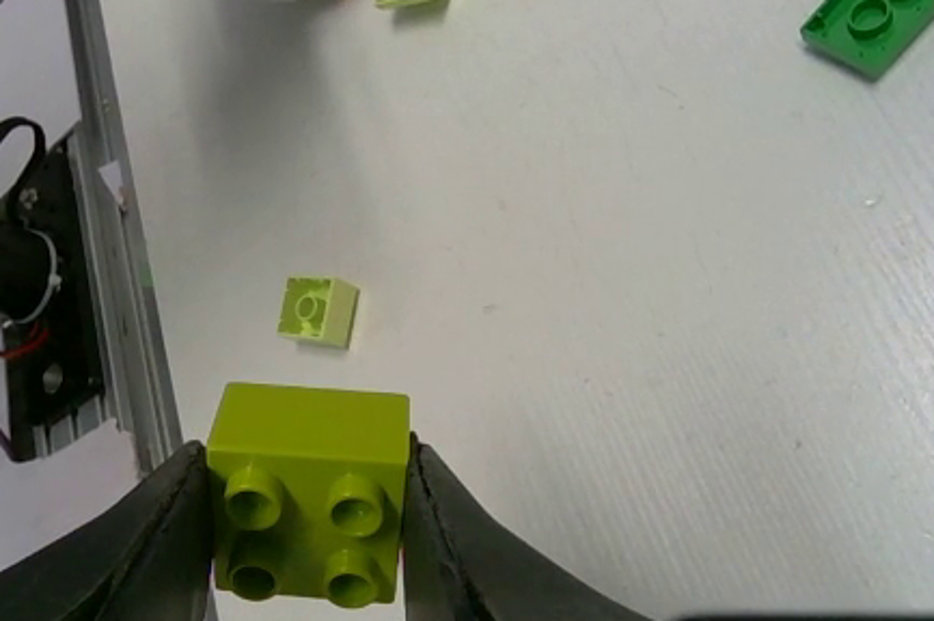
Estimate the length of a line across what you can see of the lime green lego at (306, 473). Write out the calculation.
Actual size ~ 3.5 cm
Edges: (298, 595), (312, 388)
Size in pixels = sqrt((312 - 298)**2 + (595 - 388)**2) = 207 px
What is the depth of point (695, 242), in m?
0.332
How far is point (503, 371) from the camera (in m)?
0.373
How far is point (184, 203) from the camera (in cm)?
53.2
